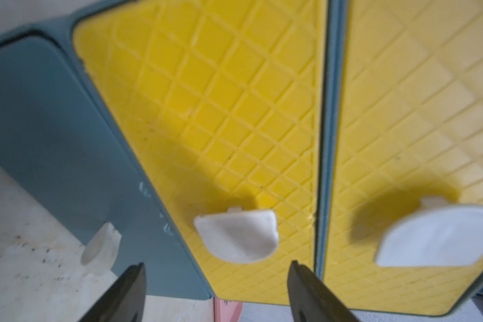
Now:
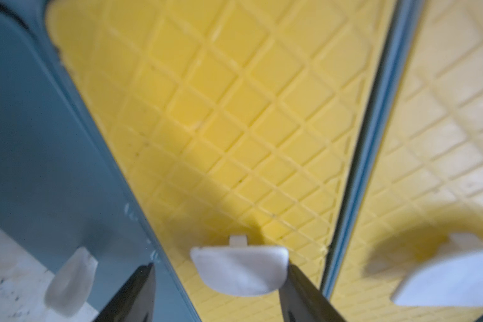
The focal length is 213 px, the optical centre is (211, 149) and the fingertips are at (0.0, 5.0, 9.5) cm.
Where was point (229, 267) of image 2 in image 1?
[229, 234]
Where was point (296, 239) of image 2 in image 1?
[284, 209]
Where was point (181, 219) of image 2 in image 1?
[185, 194]
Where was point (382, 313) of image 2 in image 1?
[376, 280]
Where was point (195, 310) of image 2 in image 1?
[207, 280]
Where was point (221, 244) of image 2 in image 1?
[219, 212]
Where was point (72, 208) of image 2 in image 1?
[98, 189]
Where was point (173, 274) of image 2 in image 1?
[184, 245]
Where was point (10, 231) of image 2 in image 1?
[51, 211]
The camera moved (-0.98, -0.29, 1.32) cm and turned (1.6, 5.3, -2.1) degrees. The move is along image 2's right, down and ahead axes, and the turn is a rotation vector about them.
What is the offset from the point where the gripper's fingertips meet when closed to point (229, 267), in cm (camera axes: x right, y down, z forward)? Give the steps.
Match in image 1: (229, 234)
Lens distortion: small
With the camera's turn undone = (229, 234) rotated by (-1.6, -5.3, 2.1) degrees = (206, 241)
Disparity in y = 241 − 267 = -26 px
Pixels from centre = 241 − 149 = 92 px
Depth = (focal length × move down − pixels from centre × move ahead) / disparity = (213 × (-0.29) − 92 × 1.32) / (-26) = (-61.77 − 121.44) / (-26) = -183.21 / (-26) = 7.0 cm
Right of the camera ≈ 0.6 cm
Down from the camera ≈ 3.6 cm
From the fingertips = (right, down, depth) − fingertips = (0.6, 3.6, 7.0) − (0.0, 5.0, 9.5) = (0.6, -1.4, -2.5) cm
Between the fingers? no
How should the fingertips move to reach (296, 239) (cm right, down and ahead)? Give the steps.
Match in image 1: (284, 209)
Lens distortion: small
With the camera's turn undone = (284, 209) rotated by (-1.6, -5.3, 2.1) degrees = (261, 216)
Disparity in x = 261 − 296 = -35 px
Pixels from centre = 261 − 211 = 50 px
Depth = (focal length × move right − pixels from centre × move ahead) / disparity = (213 × (-0.98) − 50 × 1.32) / (-35) = (-208.74 − 66) / (-35) = -274.74 / (-35) = 7.8 cm
Right of the camera ≈ 3.1 cm
Down from the camera ≈ 3.1 cm
From the fingertips = (right, down, depth) − fingertips = (3.1, 3.1, 7.8) − (0.0, 5.0, 9.5) = (3.1, -1.9, -1.7) cm
Between the fingers? no
